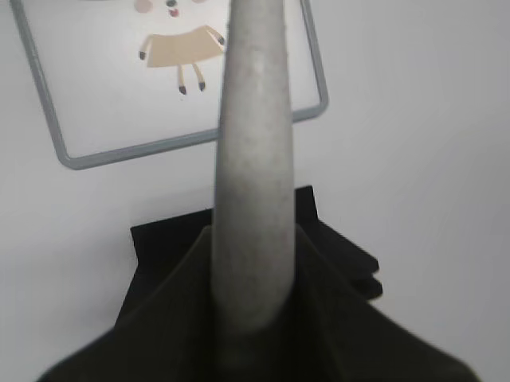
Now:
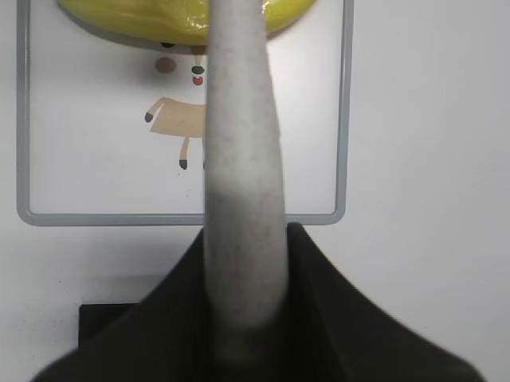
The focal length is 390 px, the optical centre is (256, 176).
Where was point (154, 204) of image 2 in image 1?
[168, 130]
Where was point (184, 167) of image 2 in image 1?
[184, 92]
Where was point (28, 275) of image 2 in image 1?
[80, 213]
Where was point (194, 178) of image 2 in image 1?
[196, 101]
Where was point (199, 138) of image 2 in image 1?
[191, 64]
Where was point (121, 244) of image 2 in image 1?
[149, 171]
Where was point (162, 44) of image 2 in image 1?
out of view
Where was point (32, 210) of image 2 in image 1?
[70, 155]
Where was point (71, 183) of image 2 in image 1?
[94, 127]
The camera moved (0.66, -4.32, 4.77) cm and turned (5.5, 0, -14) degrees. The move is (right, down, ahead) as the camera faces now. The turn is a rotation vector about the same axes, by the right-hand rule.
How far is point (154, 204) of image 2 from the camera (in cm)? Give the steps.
Same point in image 1: (168, 130)
Lens distortion: small
Without the rotation = (168, 130) rotated by (-5.5, 0, 14) degrees = (178, 148)
Parallax in y = 148 − 204 = -56 px
Pixels from centre = 148 − 176 = -28 px
Depth = (focal length × move down − pixels from centre × move ahead) / parallax = (390 × (-4.32) − (-28) × 4.77) / (-56) = (-1684.8 − (-133.56)) / (-56) = -1551.24 / (-56) = 27.7 cm
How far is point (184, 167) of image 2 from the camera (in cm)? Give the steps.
Same point in image 1: (184, 92)
Lens distortion: small
Without the rotation = (184, 92) rotated by (-5.5, 0, 14) degrees = (203, 116)
Parallax in y = 116 − 167 = -51 px
Pixels from centre = 116 − 176 = -60 px
Depth = (focal length × move down − pixels from centre × move ahead) / parallax = (390 × (-4.32) − (-60) × 4.77) / (-51) = (-1684.8 − (-286.2)) / (-51) = -1398.6 / (-51) = 27.4 cm
